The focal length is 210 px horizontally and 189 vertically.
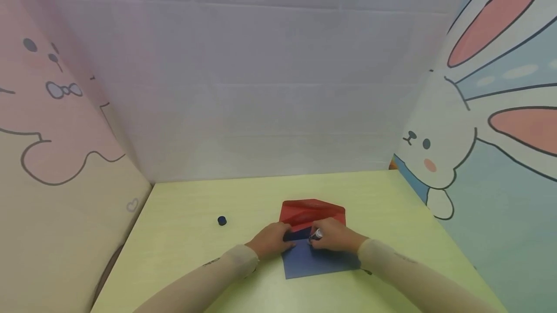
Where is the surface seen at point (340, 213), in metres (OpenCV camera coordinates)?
(0.203, 0.212, 0.691)

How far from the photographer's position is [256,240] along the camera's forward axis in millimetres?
542

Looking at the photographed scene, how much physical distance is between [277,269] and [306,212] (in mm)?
199

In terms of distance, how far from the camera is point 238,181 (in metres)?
0.778

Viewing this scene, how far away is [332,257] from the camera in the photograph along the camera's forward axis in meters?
0.596

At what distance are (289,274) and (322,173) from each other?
0.428 metres

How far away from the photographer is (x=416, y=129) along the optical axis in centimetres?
72.4

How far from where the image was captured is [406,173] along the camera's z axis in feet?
2.645

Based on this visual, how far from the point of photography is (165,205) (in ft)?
2.271

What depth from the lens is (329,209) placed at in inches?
27.48

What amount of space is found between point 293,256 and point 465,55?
732mm

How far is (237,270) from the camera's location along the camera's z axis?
1.502ft

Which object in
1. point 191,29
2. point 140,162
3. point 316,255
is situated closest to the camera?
point 191,29

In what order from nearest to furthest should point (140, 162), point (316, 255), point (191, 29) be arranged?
point (191, 29)
point (316, 255)
point (140, 162)

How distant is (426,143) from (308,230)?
0.484m

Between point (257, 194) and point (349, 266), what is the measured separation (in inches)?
14.54

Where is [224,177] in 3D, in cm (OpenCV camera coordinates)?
(-20.4, 8.5, 77.1)

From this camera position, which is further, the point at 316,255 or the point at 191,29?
the point at 316,255

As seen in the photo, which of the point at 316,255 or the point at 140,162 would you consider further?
the point at 140,162

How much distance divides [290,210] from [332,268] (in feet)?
0.709

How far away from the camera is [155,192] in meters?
0.756

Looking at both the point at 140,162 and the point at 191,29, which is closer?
the point at 191,29

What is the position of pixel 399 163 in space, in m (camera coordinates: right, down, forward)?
(0.477, 0.030, 0.826)
